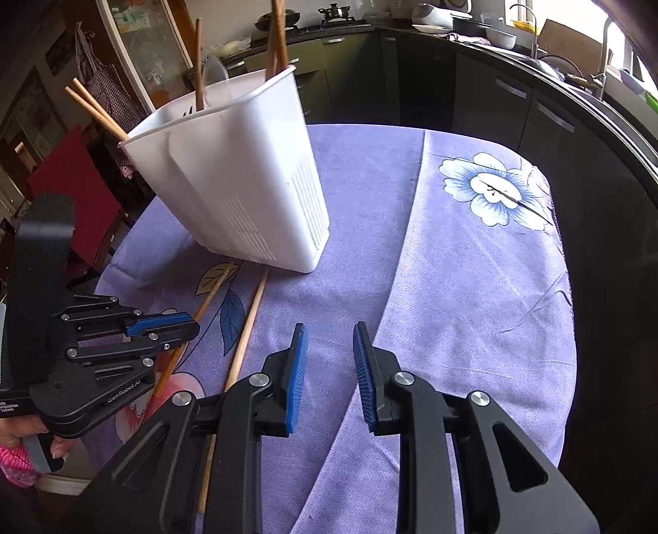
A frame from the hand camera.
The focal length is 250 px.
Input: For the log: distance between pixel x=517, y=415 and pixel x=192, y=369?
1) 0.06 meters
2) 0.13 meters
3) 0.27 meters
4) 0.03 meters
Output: 3
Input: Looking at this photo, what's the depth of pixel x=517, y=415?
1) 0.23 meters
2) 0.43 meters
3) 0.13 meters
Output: 3
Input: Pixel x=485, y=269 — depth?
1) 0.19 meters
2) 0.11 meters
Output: 1
